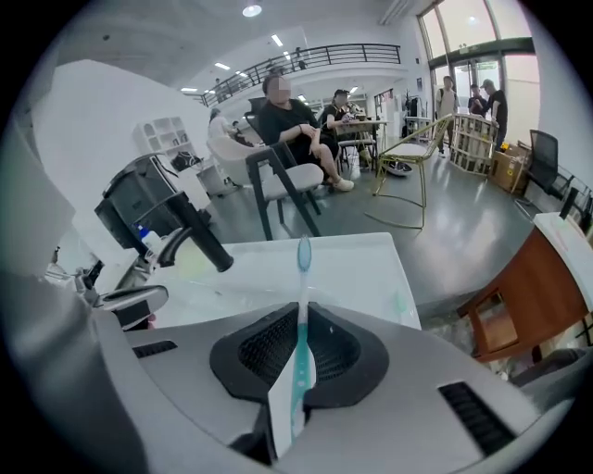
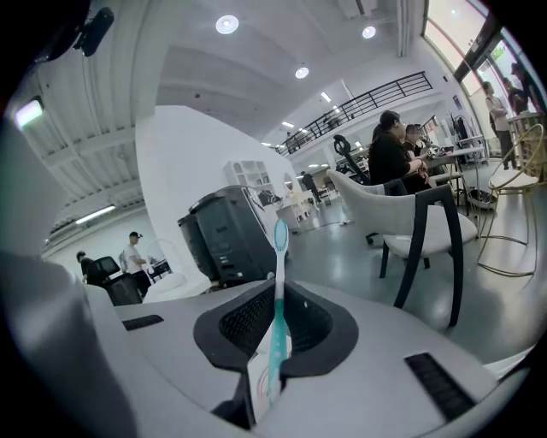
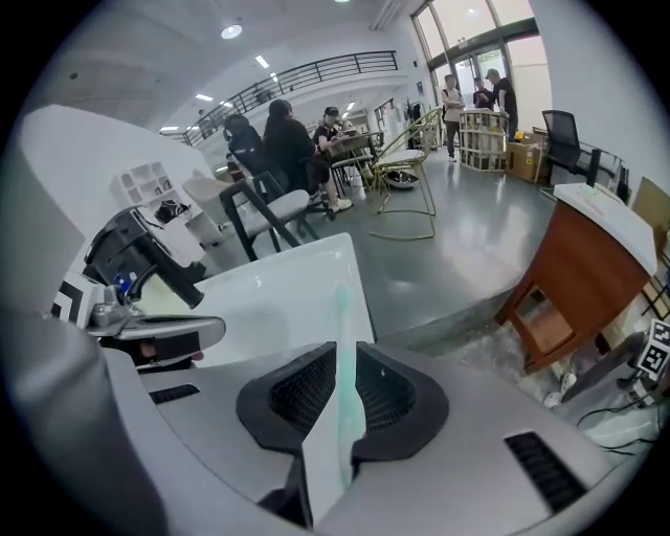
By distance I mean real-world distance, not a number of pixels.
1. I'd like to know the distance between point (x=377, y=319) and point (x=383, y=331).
5.9 cm
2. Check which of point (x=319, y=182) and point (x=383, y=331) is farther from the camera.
Point (x=319, y=182)
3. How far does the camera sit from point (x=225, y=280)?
28.3 cm
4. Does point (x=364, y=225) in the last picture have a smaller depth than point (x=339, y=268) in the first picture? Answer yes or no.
No
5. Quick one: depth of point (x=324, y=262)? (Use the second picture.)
125.2 cm
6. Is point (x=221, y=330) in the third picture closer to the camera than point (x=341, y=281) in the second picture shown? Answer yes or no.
Yes
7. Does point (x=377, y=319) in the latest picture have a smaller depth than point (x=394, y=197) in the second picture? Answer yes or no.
No
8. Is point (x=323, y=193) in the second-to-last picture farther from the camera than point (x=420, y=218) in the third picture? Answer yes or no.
Yes
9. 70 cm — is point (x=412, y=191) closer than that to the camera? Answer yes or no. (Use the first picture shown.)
No
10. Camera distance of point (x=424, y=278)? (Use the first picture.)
57.6 cm
